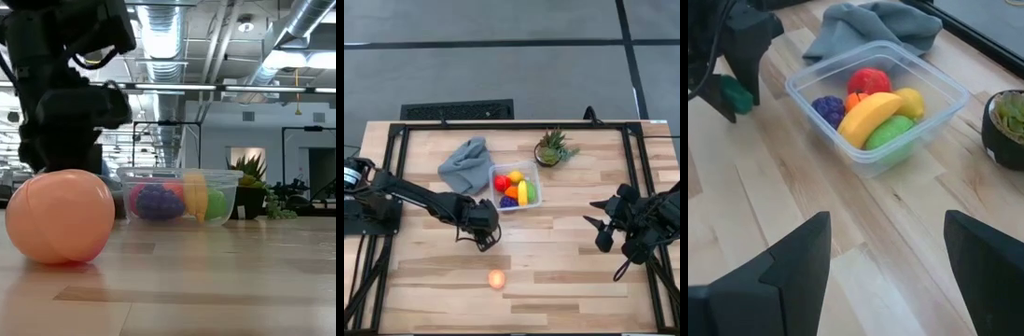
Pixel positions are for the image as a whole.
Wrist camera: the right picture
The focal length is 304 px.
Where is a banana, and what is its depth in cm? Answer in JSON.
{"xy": [870, 115], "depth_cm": 33.3}
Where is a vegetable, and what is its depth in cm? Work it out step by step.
Position in the image: (736, 93)
Edges: (722, 75), (748, 111)
Apparent size = √((748 − 722)² + (111 − 75)²) = 44 px
Physical size ≈ 5.3 cm
Distance = focal length × physical size ÷ apparent size = 304 × 5.3 ÷ 44 = 36.6 cm
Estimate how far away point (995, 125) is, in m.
0.327
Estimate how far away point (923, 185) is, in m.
0.354
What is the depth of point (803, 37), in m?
0.566
